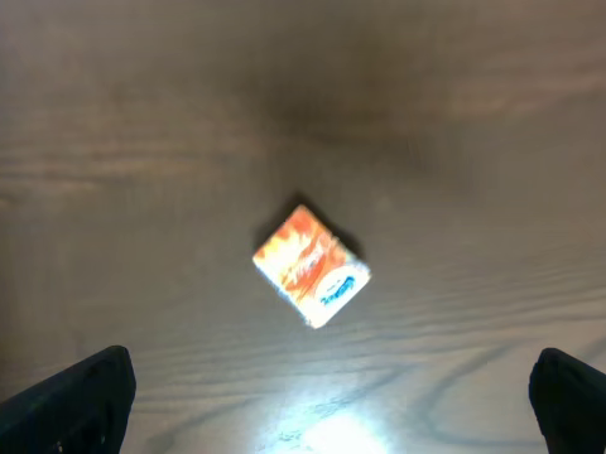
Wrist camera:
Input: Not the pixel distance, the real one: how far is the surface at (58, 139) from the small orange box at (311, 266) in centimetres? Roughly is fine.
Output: approx. 23 cm
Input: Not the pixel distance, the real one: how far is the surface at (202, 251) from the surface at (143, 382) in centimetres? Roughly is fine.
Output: approx. 11 cm
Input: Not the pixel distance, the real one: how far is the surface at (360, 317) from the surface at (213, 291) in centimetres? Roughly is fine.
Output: approx. 11 cm
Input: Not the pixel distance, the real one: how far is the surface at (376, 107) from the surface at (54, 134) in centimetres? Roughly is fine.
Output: approx. 26 cm
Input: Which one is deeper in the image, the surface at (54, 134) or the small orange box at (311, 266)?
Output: the surface at (54, 134)
